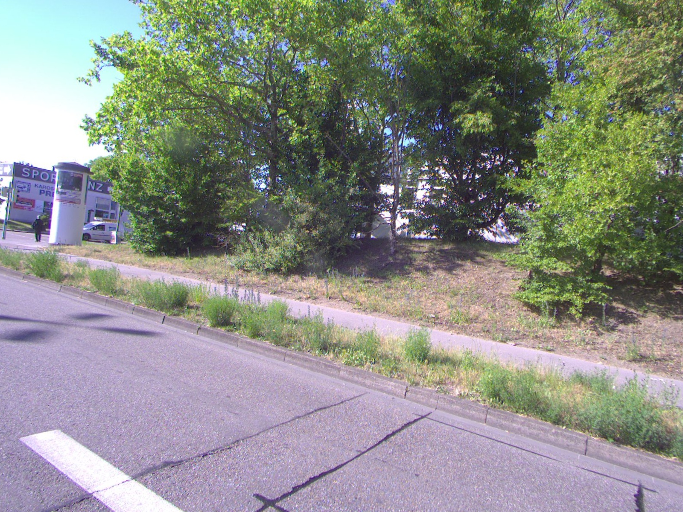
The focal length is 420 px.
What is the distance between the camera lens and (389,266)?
44.5 ft

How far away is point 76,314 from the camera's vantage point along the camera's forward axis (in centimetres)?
792

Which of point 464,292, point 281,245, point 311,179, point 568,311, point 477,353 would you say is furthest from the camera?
point 311,179

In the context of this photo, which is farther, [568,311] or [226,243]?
[226,243]

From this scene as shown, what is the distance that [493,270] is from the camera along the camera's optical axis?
12.3 m

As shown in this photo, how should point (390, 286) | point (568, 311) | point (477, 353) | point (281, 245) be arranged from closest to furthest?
1. point (477, 353)
2. point (568, 311)
3. point (390, 286)
4. point (281, 245)

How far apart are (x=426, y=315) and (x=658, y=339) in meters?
4.75

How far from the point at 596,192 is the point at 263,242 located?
10.5 meters

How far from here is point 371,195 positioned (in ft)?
55.1

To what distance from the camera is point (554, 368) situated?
5792 mm

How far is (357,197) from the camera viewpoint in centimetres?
1615

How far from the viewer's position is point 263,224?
15.4m

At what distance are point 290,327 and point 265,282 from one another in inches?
250

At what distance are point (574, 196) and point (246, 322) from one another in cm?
710

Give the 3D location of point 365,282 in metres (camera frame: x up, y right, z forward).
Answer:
(-0.77, 0.72, 12.66)

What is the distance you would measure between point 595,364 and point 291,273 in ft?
30.7

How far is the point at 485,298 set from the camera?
1082 centimetres

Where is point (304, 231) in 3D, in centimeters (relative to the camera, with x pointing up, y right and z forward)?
(74, -118, 1352)

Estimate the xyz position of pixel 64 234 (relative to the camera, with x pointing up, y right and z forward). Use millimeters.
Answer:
(1010, -13681, 21715)

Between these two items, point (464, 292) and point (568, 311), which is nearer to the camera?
point (568, 311)

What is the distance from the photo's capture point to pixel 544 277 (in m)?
10.1

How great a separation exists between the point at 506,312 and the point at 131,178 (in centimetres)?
1492

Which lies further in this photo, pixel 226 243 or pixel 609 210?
pixel 226 243
